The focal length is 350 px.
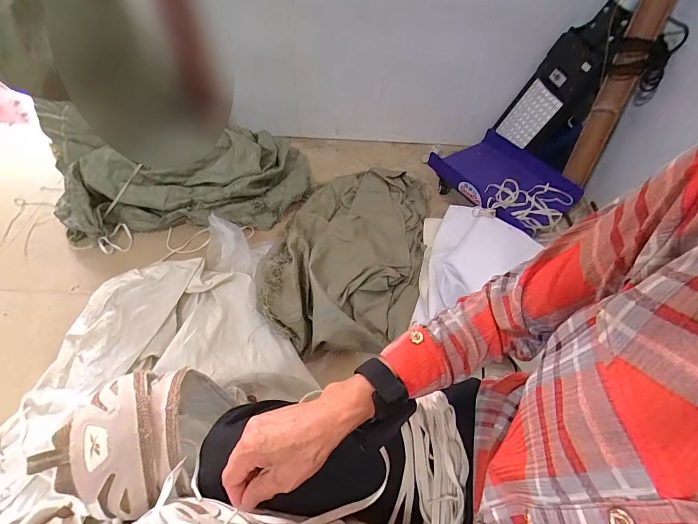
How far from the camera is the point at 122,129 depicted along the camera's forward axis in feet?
3.732

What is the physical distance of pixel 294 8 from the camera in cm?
87.3

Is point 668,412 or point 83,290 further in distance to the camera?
point 83,290

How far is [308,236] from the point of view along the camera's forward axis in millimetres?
1068

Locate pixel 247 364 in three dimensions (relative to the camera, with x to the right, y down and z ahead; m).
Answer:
(-0.223, 0.223, 0.767)

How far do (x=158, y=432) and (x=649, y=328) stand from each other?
423mm

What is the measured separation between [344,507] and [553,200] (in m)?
1.131

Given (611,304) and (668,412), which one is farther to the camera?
(611,304)

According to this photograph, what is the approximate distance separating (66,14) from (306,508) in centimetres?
119.4

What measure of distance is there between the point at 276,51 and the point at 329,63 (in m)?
0.178

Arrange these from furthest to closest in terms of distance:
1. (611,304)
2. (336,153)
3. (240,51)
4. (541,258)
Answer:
(336,153) → (240,51) → (541,258) → (611,304)

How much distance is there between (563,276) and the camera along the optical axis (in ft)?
0.903

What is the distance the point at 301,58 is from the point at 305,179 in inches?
14.68

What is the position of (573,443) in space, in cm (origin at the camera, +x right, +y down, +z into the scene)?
(13.0, 10.5, 20.2)

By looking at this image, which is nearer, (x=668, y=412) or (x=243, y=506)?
(x=668, y=412)

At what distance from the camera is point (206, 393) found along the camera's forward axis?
1.712 feet

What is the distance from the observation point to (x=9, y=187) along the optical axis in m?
1.210

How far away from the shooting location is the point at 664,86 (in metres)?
1.023

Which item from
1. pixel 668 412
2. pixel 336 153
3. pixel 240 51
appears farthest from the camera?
pixel 336 153

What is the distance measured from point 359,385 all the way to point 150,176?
1014 mm

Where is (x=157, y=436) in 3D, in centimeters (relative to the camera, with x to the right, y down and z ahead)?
(-19.8, 18.0, 36.2)

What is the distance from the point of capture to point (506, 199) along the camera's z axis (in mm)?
1158

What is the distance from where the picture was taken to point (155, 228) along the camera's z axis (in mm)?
1037
